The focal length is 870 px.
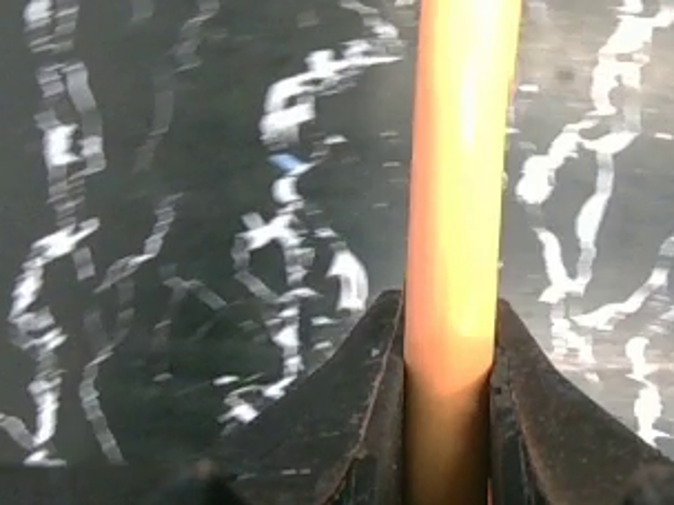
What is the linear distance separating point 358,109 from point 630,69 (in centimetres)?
11.5

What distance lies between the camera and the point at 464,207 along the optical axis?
10.9 centimetres

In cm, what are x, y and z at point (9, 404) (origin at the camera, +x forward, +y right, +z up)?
(37.6, -13.1, -6.1)

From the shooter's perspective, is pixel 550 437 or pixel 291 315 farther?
pixel 291 315

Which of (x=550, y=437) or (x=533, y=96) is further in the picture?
(x=533, y=96)

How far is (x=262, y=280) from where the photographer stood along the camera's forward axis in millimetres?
366

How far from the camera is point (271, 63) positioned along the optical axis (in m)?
0.353

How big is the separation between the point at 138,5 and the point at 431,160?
27.2 cm

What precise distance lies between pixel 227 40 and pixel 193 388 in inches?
5.62

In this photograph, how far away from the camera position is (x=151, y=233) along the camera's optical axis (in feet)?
1.197

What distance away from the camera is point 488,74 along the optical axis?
107mm

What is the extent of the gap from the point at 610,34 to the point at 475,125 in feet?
0.880

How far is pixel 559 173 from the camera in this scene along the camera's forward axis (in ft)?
1.166

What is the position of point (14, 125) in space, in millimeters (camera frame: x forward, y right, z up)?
(361, -126, 51)

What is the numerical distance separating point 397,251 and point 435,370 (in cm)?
25.2

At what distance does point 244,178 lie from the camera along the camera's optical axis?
0.360 m

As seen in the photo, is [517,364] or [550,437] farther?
[517,364]

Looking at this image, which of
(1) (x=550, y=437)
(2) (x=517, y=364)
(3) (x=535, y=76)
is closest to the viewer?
(1) (x=550, y=437)

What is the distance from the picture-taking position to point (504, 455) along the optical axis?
0.088m

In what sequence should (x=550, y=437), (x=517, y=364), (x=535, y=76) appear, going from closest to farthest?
(x=550, y=437), (x=517, y=364), (x=535, y=76)

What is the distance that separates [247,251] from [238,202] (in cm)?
2.0

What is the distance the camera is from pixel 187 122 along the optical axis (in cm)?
35.8

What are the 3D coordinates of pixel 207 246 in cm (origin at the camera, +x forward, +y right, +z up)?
(36.5, -5.2, 0.3)
